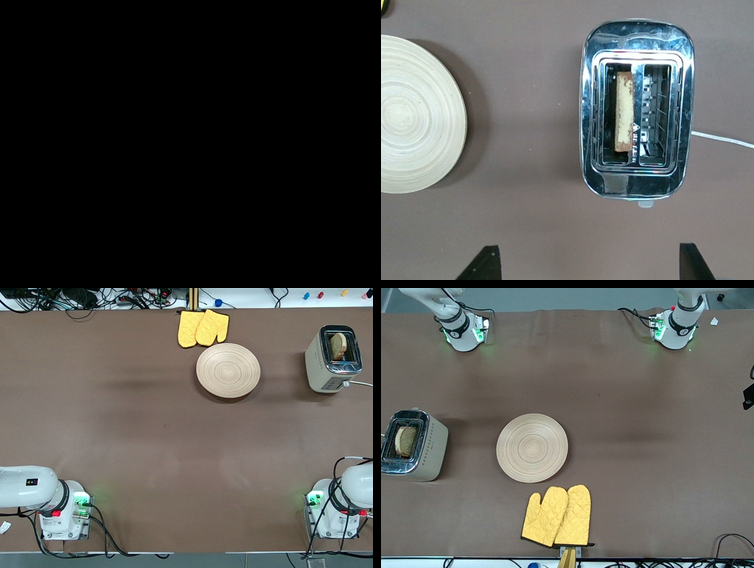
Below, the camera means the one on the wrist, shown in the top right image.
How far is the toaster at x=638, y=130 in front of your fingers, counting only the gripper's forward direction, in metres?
0.265 metres.
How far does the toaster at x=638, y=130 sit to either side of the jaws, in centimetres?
5.2 centimetres to the right.
